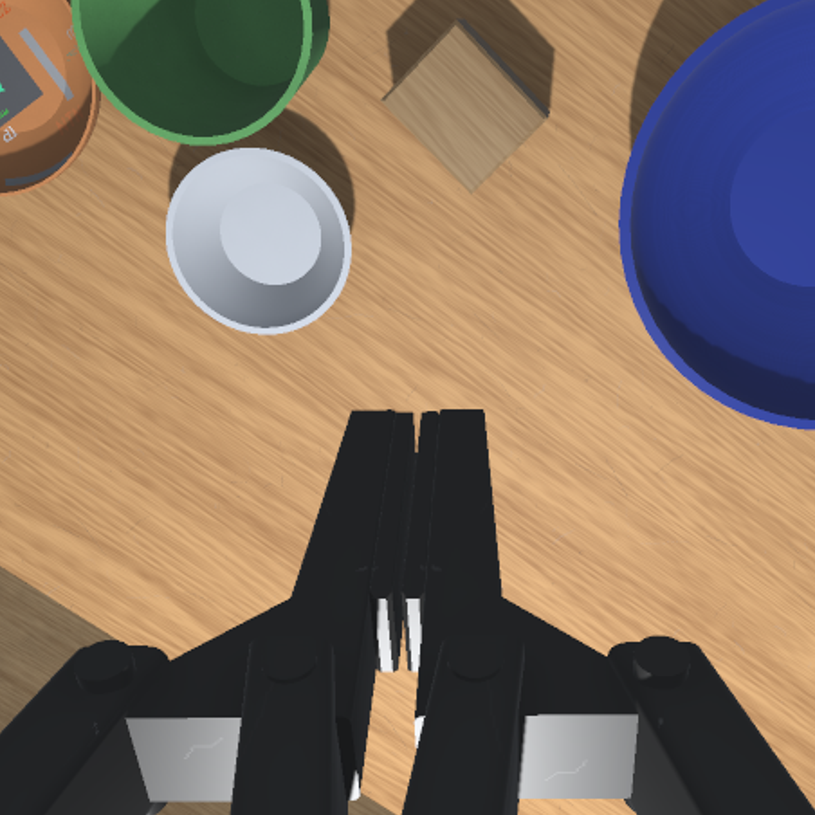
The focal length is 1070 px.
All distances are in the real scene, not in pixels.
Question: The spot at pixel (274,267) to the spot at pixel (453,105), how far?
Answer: 11.9 cm

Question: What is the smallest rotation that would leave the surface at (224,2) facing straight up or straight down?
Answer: 0 degrees

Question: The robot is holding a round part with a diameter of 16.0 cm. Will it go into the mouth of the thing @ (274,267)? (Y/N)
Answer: N

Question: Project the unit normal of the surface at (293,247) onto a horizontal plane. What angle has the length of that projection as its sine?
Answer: 0 degrees

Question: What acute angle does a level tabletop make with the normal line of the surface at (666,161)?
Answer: 42 degrees

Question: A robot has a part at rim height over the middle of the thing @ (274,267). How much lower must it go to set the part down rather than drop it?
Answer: 2.0 cm

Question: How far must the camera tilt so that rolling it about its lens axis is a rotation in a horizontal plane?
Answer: 22 degrees

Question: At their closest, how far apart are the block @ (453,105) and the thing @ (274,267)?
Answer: 4.3 cm

